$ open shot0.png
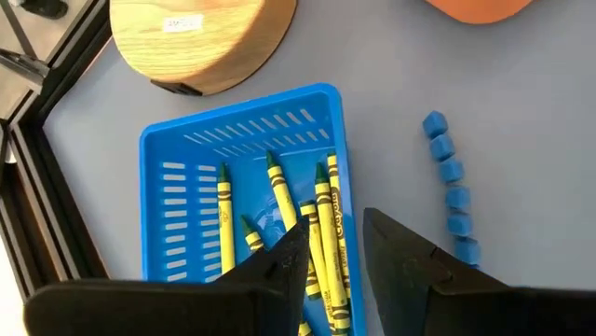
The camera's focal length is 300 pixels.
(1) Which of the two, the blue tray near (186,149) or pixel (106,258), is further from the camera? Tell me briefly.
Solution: Probably pixel (106,258).
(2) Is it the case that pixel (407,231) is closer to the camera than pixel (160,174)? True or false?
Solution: true
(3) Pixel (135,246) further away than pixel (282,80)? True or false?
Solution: true
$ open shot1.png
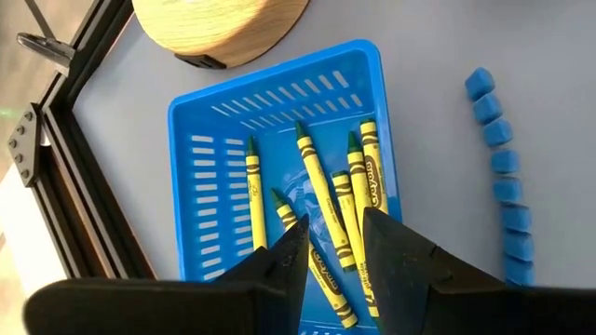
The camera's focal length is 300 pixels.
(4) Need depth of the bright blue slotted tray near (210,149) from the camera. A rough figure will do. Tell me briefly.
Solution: 18 centimetres from the camera.
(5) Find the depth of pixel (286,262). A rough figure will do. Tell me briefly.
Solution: Approximately 7 centimetres.
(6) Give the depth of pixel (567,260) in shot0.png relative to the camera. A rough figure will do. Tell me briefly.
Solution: It's about 14 centimetres away.
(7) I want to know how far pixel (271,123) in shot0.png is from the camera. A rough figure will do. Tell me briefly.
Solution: Depth: 15 centimetres.
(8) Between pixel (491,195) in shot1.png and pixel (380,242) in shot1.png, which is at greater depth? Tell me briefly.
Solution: The farther one is pixel (491,195) in shot1.png.
